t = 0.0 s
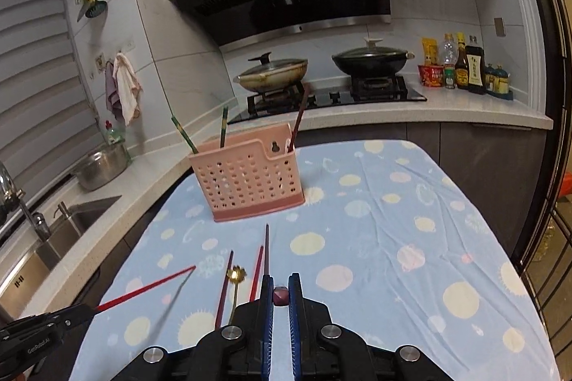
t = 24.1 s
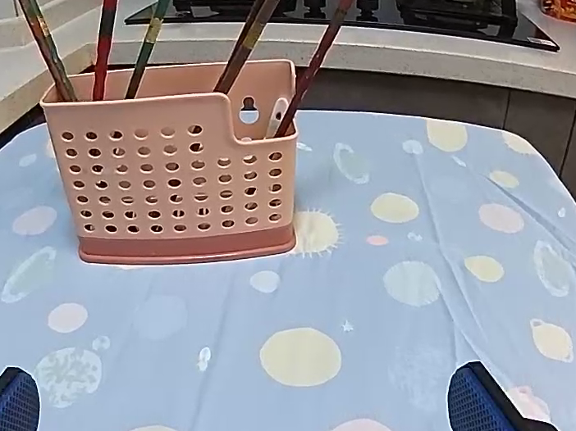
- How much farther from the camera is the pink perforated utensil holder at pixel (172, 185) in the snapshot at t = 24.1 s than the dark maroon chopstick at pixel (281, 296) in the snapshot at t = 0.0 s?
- 253 millimetres
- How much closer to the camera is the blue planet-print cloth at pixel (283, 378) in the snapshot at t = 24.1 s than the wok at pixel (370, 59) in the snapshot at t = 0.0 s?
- 414 millimetres
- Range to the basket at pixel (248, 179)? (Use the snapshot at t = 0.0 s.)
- about 442 millimetres
